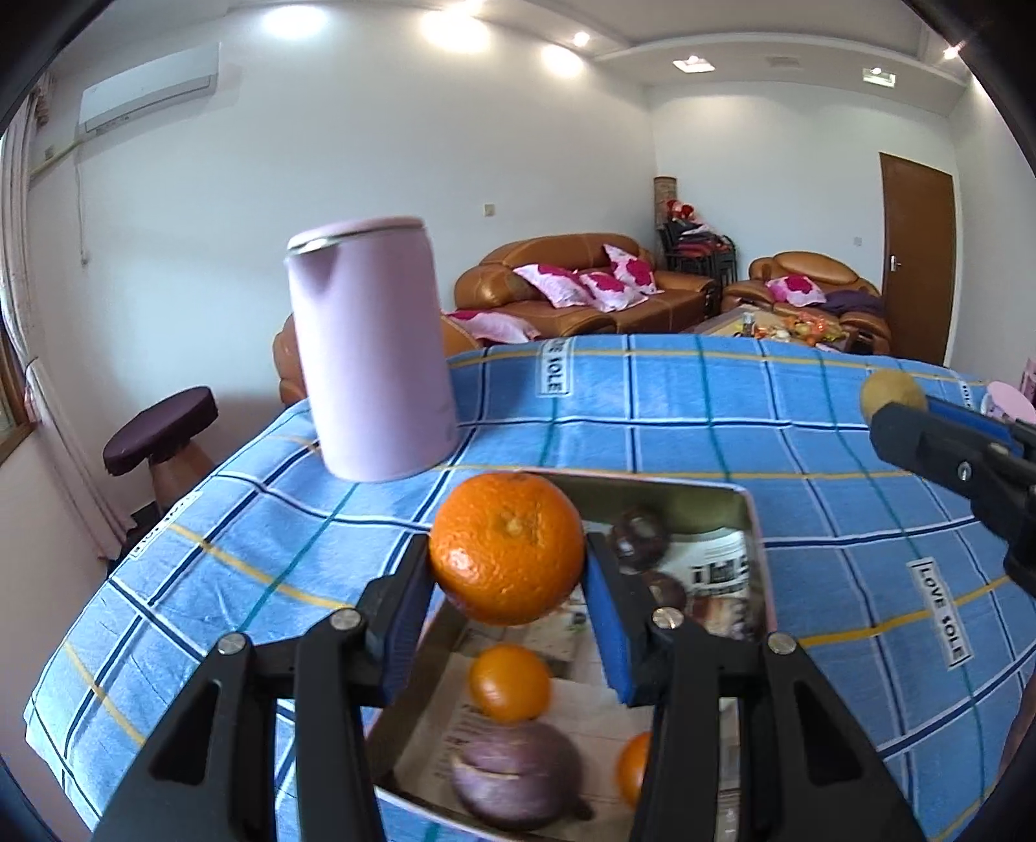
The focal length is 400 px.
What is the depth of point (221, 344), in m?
1.570
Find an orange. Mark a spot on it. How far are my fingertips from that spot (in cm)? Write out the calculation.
Where the fingertips would meet: at (506, 546), depth ~ 13.1 cm
Orange: at (505, 542), depth ~ 9.9 cm
Forward = object depth - fingertip depth = 9.9 - 13.1 = -3.2 cm
Right of the fingertips ~ 0.0 cm
Down from the fingertips ~ -0.9 cm
Straight-line distance = sqrt(forward**2 + right**2 + down**2) = sqrt((-3.2)**2 + 0.0**2 + (-0.9)**2) = 3.3 cm
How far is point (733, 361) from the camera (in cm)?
36.1
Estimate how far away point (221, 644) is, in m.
0.060
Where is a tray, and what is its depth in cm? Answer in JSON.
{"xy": [710, 513], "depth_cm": 22.0}
